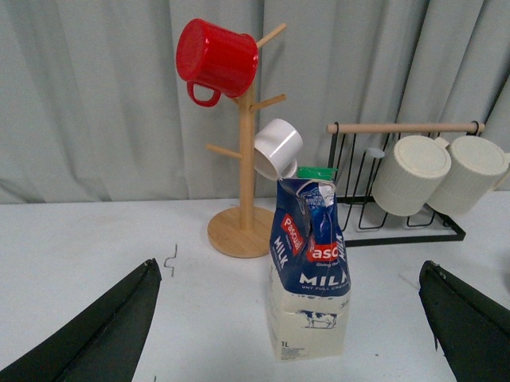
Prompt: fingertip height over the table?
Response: I'd estimate 26 centimeters.

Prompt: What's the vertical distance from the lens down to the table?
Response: The camera is at 33 centimeters.

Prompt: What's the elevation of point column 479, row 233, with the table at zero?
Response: Its height is 0 centimeters.

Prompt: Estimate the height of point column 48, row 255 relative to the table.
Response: It's 0 centimeters up.

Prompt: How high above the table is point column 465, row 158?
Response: Its height is 16 centimeters.

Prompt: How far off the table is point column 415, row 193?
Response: Its height is 11 centimeters.

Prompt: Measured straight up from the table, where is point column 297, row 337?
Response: Its height is 5 centimeters.

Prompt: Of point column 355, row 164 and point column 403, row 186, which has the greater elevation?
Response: Point column 403, row 186 is higher.

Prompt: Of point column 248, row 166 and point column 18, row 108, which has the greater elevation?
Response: Point column 18, row 108 is higher.

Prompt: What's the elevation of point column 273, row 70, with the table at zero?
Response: Its height is 24 centimeters.

